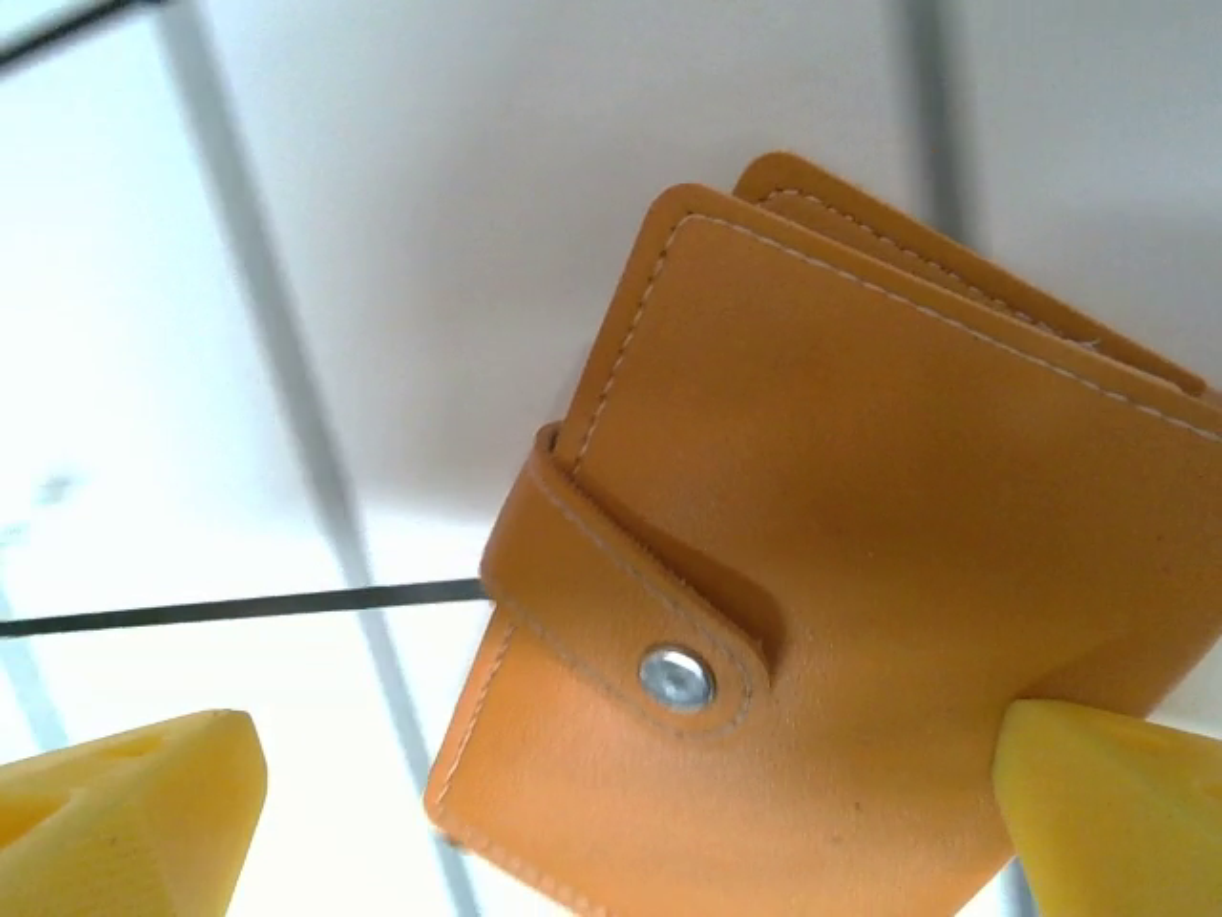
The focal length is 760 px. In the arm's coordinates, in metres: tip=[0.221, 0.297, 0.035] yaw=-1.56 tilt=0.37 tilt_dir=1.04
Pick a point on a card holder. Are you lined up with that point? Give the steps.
Card holder: at (841, 574)
Where the gripper would land: (635, 727)
Error right in the image ≈ 0.024 m
Error up in the image ≈ 0.023 m
Image right, in the arm's axes = (cos(yaw), sin(yaw)) = (cos(-1.56), sin(-1.56)) = (0.011, -1.000)
Image up, in the arm's axes = (-sin(yaw), cos(yaw)) = (1.000, 0.011)
Move = error right * image right + error up * image up = 0.024 * (0.011, -1.000) + 0.023 * (1.000, 0.011) = (0.023, -0.024) m
Target = tip + move = (0.221, 0.297) + (0.023, -0.024) = (0.244, 0.273) m
Distance to move = sqrt(0.023^2 + (-0.024)^2) = 0.033 m
Lined up (within 0.02 m)? 0.033 >= 0.02, so no
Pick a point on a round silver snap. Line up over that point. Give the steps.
Round silver snap: at (674, 677)
Where the gripper would land: (635, 727)
Error right in the image ≈ 0.006 m
Error up in the image ≈ 0.010 m
Image right, in the arm's axes = (cos(yaw), sin(yaw)) = (cos(-1.56), sin(-1.56)) = (0.011, -1.000)
Image up, in the arm's axes = (-sin(yaw), cos(yaw)) = (1.000, 0.011)
Move = error right * image right + error up * image up = 0.006 * (0.011, -1.000) + 0.010 * (1.000, 0.011) = (0.010, -0.006) m
Target = tip + move = (0.221, 0.297) + (0.010, -0.006) = (0.231, 0.291) m
Distance to move = sqrt(0.010^2 + (-0.006)^2) = 0.012 m
Lined up before moving (within 0.02 m)? 0.012 < 0.02, so yes
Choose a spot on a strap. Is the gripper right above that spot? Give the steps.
Strap: at (631, 574)
Where the gripper would land: (635, 727)
Error right in the image ≈ 0.001 m
Error up in the image ≈ 0.023 m
Image right, in the arm's axes = (cos(yaw), sin(yaw)) = (cos(-1.56), sin(-1.56)) = (0.011, -1.000)
Image up, in the arm's axes = (-sin(yaw), cos(yaw)) = (1.000, 0.011)
Move = error right * image right + error up * image up = 0.001 * (0.011, -1.000) + 0.023 * (1.000, 0.011) = (0.023, -0.001) m
Target = tip + move = (0.221, 0.297) + (0.023, -0.001) = (0.244, 0.296) m
Distance to move = sqrt(0.023^2 + (-0.001)^2) = 0.023 m
Lined up (within 0.02 m)? 0.023 >= 0.02, so no
